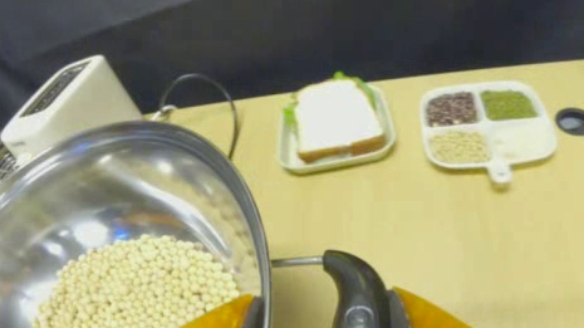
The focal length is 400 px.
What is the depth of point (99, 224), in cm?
25.7
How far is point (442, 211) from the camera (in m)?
0.40
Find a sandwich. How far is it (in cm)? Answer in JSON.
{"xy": [332, 113], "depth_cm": 53.2}
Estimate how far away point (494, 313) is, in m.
0.30
